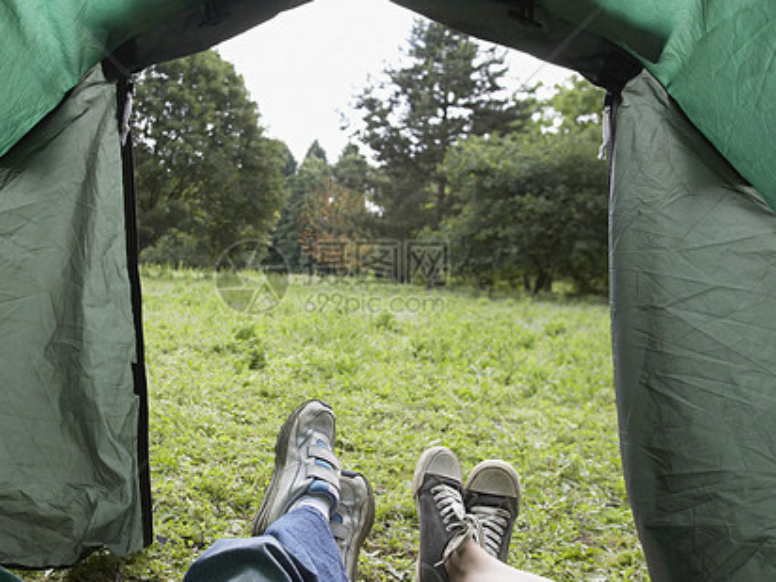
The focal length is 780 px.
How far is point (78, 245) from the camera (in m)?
1.35
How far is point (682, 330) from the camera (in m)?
1.23
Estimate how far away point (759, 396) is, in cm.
115.7
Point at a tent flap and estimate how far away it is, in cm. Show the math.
Pixel: (36, 351)
Edges: (21, 562), (97, 68)
Span in pixels = √((97 - 21)² + (562 - 68)²) = 500 px
Physical span ≈ 85.0 cm
Distance = focal length · physical span / span in pixels = 780 · 85.0 / 500 = 132.6 cm
